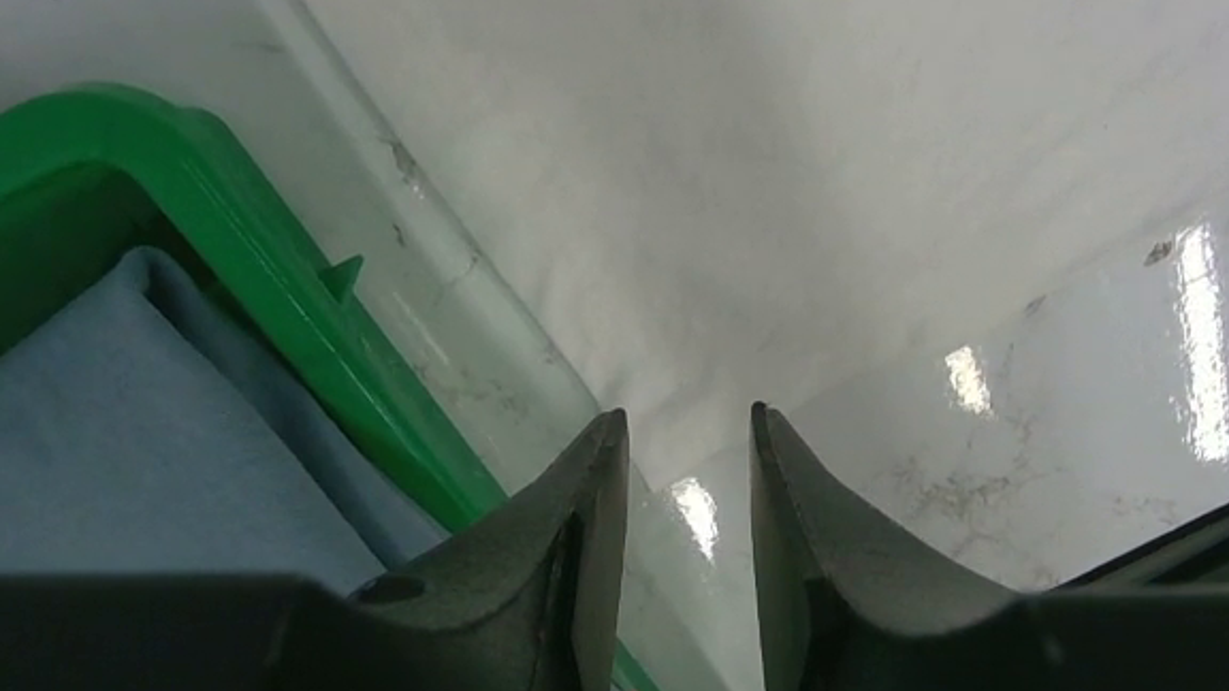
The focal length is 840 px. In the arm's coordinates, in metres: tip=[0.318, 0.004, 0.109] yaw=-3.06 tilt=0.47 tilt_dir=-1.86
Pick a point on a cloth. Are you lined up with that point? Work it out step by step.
Cloth: at (163, 446)
Spot straight below the gripper: (625, 238)
Gap right in the picture ≈ -0.095 m
Gap up in the picture ≈ -0.004 m
Picture right, in the arm's axes = (cos(yaw), sin(yaw)) = (cos(-3.06), sin(-3.06)) = (-0.997, -0.082)
Picture up, in the arm's axes = (-sin(yaw), cos(yaw)) = (0.082, -0.997)
Move = gap right · picture right + gap up · picture up = -0.095 · (-0.997, -0.082) + (-0.004) · (0.082, -0.997) = (0.094, 0.012) m
New position = tip + move = (0.318, 0.004) + (0.094, 0.012) = (0.412, 0.016) m
Distance to move = √(0.094² + 0.012²) = 0.095 m
Lined up (within 0.02 m)? 0.095 ≥ 0.02, so no
